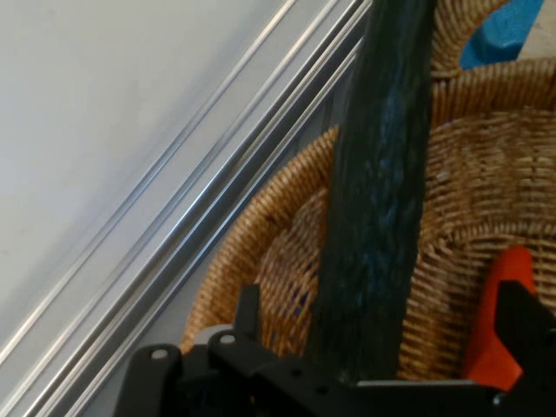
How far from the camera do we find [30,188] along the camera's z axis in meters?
0.334

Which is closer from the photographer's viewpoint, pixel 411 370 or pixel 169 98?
pixel 411 370

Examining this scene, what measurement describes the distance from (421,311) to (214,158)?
0.602ft

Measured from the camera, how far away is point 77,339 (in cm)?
34.2

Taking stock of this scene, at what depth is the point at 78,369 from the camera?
1.114 feet

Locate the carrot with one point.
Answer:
(509, 277)

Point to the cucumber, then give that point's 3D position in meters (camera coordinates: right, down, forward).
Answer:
[374, 192], at (0.035, -0.006, 0.189)

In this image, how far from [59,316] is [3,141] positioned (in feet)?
0.399

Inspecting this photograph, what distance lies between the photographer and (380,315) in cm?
18.9

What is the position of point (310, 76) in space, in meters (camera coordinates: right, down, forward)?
(0.023, -0.095, 0.383)

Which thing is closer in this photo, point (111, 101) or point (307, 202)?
point (307, 202)

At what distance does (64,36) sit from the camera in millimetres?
306

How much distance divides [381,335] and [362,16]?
0.907 ft

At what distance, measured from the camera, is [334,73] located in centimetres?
40.2

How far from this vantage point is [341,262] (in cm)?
19.4

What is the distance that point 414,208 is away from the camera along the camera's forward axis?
0.191 meters

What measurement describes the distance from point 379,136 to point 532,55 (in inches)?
6.08

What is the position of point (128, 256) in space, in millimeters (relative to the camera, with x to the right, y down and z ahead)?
(-101, 33, 356)

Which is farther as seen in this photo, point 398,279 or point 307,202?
point 307,202
